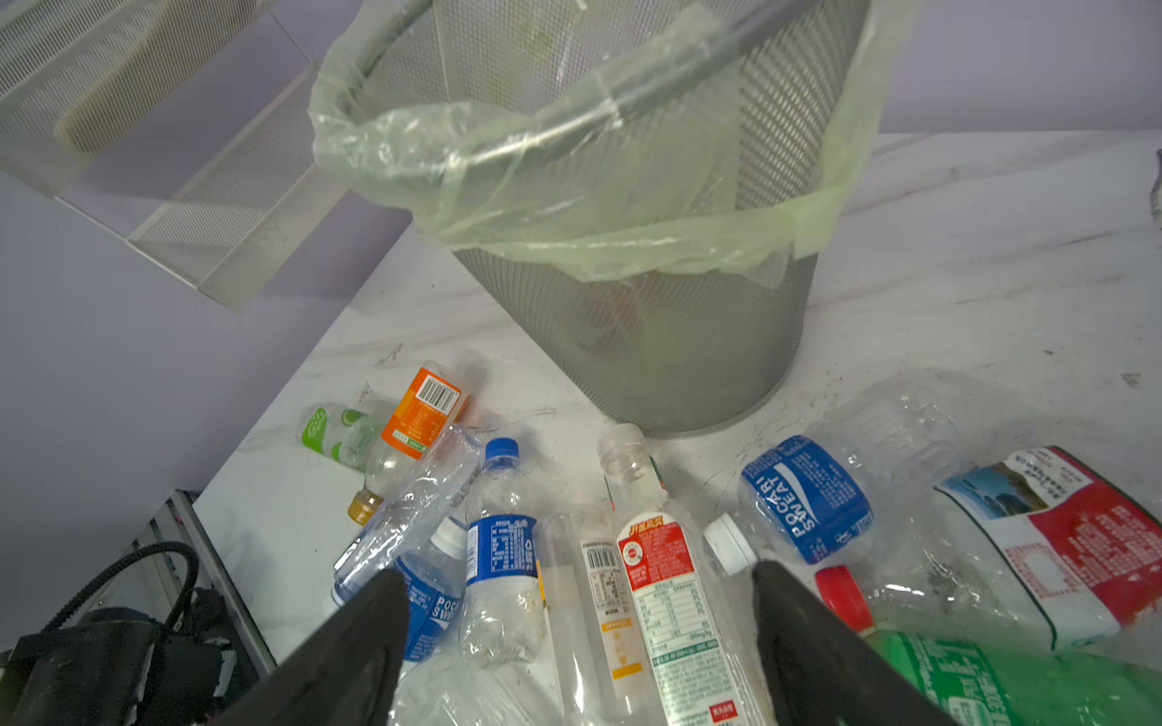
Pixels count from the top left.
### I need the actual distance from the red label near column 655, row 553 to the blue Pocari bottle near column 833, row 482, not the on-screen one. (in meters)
approx. 0.111 m

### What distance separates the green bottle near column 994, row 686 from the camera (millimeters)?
approx. 179 mm

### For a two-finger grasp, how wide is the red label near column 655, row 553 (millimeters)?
approx. 41 mm

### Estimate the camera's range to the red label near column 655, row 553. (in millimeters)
approx. 254 mm

